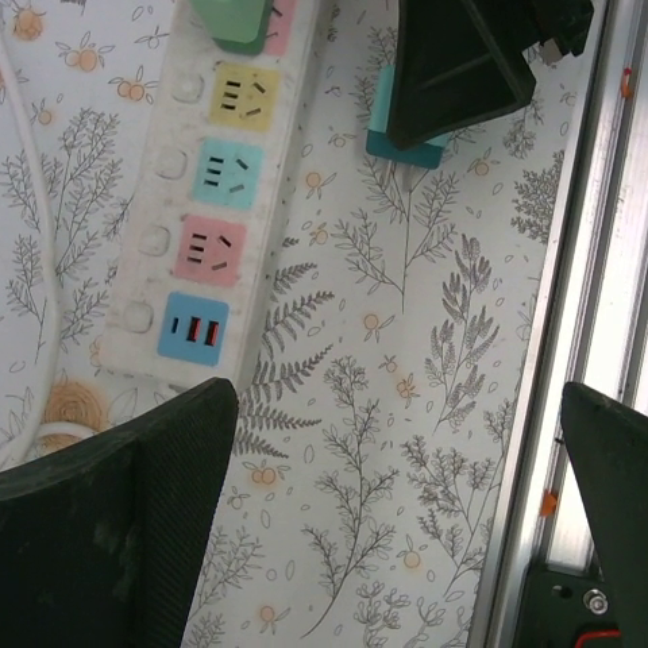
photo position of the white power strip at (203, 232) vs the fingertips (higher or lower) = higher
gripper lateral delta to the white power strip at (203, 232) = 102mm to the left
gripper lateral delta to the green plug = 81mm to the left
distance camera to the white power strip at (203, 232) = 278mm
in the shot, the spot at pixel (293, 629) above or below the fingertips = below
